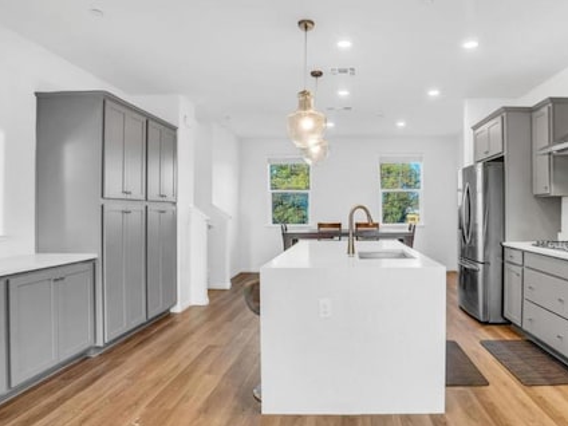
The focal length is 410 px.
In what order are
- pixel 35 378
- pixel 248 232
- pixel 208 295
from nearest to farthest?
pixel 35 378 < pixel 208 295 < pixel 248 232

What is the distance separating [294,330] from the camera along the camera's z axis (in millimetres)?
2439

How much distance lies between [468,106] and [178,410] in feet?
15.5

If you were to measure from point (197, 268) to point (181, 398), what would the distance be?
2.78m

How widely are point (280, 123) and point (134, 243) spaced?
11.5 feet

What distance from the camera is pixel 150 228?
452cm

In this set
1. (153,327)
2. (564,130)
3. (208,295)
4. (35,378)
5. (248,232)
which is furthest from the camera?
(248,232)

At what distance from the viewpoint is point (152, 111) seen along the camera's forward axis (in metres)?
5.37

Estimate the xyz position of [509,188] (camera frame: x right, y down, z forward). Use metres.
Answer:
(2.40, -0.26, 4.10)

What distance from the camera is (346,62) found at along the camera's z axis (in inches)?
157

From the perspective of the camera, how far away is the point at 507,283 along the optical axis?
398 cm

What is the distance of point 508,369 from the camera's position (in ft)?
9.67

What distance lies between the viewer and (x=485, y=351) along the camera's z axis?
3355mm

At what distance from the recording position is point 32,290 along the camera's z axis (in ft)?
9.85

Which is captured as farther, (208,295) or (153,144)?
(208,295)

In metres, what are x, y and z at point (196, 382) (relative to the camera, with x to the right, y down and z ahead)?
(-0.60, 1.20, 3.02)

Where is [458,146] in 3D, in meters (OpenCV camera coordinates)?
(3.41, -1.29, 7.64)

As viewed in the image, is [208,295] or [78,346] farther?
[208,295]

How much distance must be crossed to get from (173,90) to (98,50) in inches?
49.6

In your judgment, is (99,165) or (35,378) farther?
(99,165)

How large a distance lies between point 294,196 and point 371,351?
593cm

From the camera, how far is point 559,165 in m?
3.73

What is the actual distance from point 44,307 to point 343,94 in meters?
3.82
